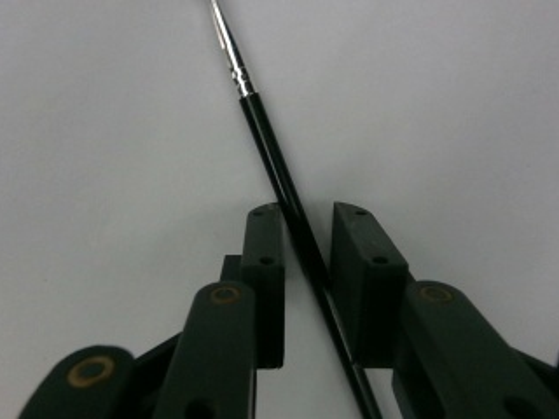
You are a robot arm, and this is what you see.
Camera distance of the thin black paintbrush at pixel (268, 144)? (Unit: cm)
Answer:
11.0
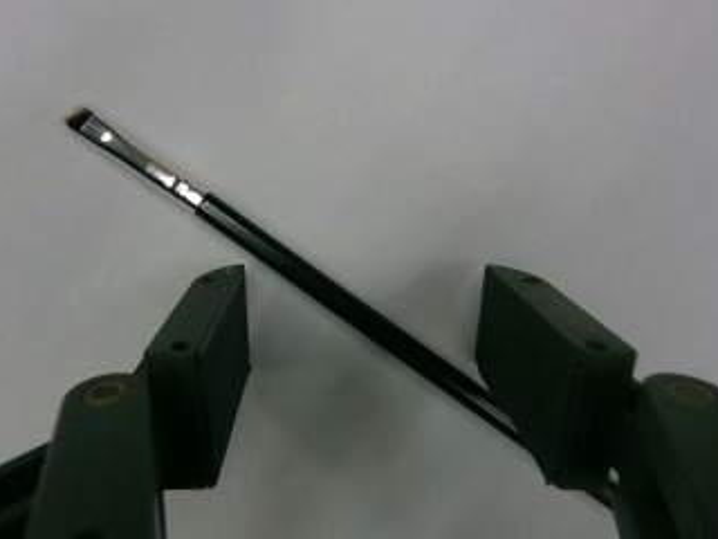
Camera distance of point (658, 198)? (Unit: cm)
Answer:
11.6
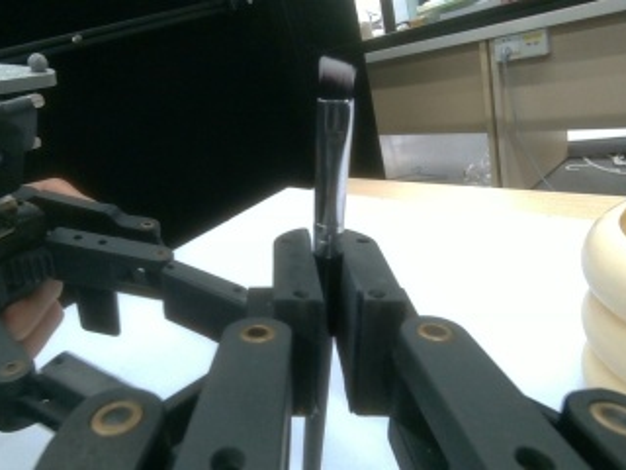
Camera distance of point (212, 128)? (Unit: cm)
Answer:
134.0
